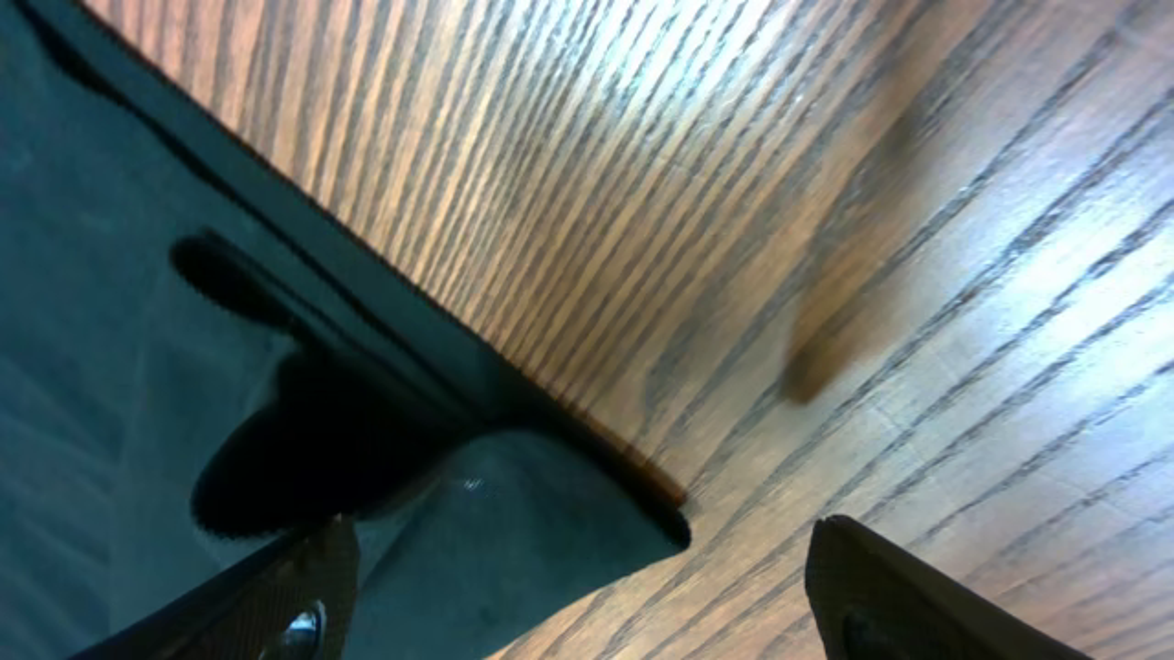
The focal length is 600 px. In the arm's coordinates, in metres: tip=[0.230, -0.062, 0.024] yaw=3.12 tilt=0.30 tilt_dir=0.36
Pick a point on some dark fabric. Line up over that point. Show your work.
Dark fabric: at (136, 367)
Going straight down, the gripper lands at: (628, 412)
Gap right in the picture ≈ -0.138 m
Gap up in the picture ≈ -0.015 m (measured in the arm's xy plane; from this camera angle, the point appears above the landing spot)
Picture right, in the arm's axes = (cos(yaw), sin(yaw)) = (cos(3.12), sin(3.12)) = (-1.000, 0.022)
Picture up, in the arm's axes = (-sin(yaw), cos(yaw)) = (-0.022, -1.000)
Move = gap right × picture right + gap up × picture up = -0.138 × (-1.000, 0.022) + (-0.015) × (-0.022, -1.000) = (0.138, 0.012) m
New position = tip + move = (0.230, -0.062) + (0.138, 0.012) = (0.368, -0.050) m
Distance to move = √(0.138² + 0.012²) = 0.139 m
Lined up to begin with (within 0.02 m)? 0.139 ≥ 0.02, so no
